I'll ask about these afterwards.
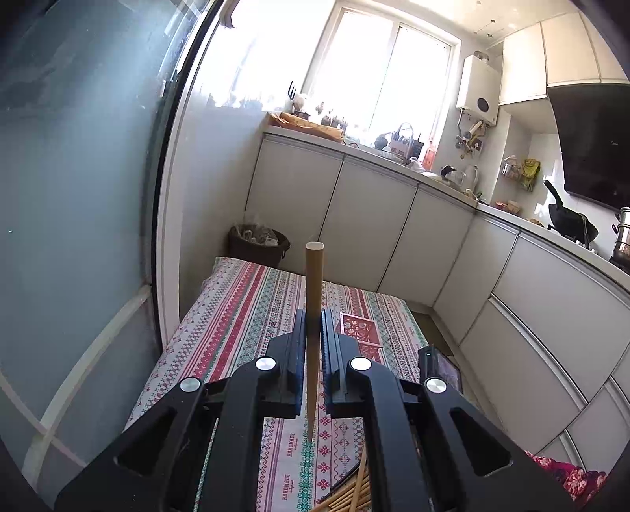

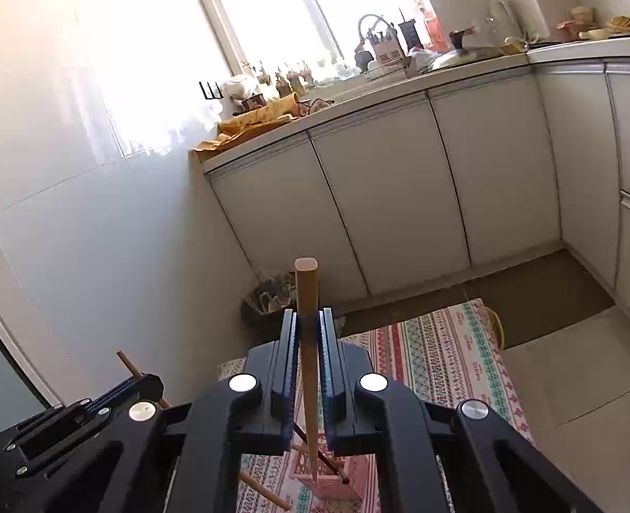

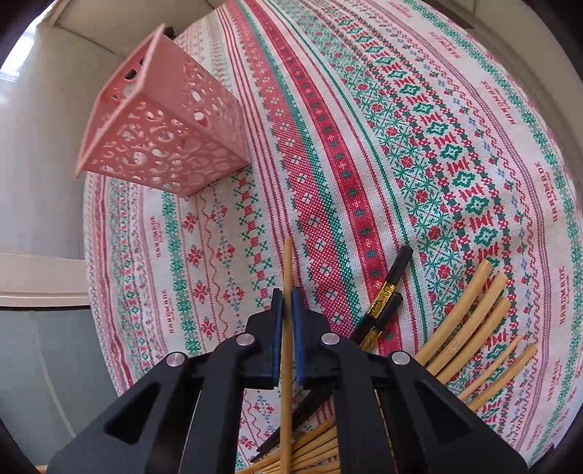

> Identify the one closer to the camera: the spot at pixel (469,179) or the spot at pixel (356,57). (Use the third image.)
Depth-wise, of the spot at pixel (469,179) and the spot at pixel (356,57), the nearer is the spot at pixel (469,179).
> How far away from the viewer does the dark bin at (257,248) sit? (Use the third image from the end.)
The z-distance from the camera to the dark bin at (257,248) is 95 cm.
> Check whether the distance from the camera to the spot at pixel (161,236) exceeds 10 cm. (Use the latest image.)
yes
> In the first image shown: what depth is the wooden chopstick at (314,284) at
The distance between the camera and the wooden chopstick at (314,284) comes out to 10 cm.
